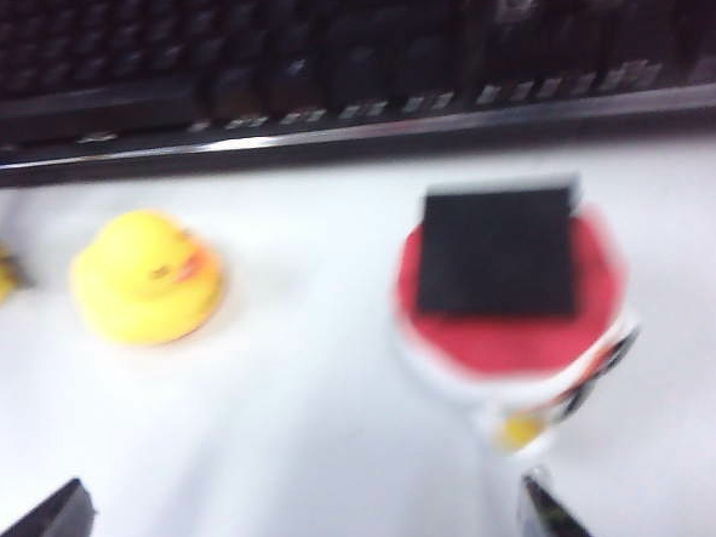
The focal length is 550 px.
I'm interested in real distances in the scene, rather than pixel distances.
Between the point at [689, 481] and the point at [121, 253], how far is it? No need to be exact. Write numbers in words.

seventeen centimetres

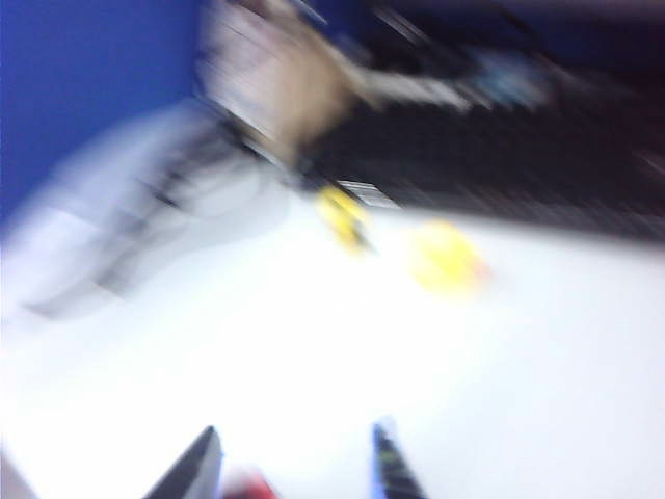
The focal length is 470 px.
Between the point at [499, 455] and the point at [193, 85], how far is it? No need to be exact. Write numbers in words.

forty-seven centimetres

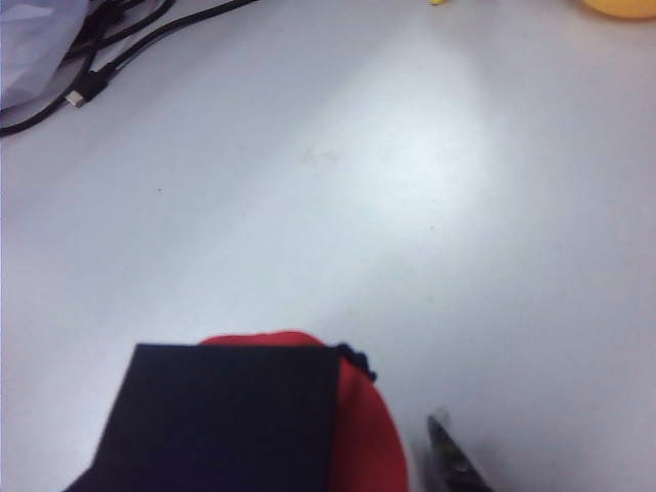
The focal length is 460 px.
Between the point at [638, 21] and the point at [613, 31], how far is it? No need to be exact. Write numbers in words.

one centimetre

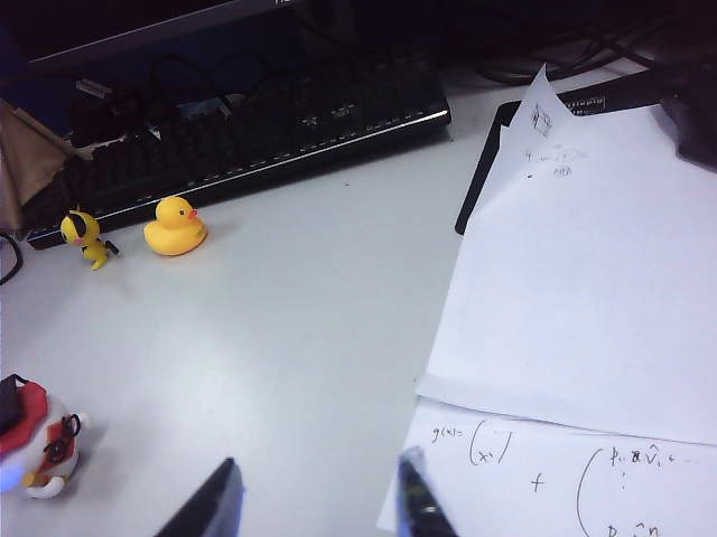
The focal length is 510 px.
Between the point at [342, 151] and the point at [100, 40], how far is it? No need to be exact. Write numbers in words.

twenty-eight centimetres

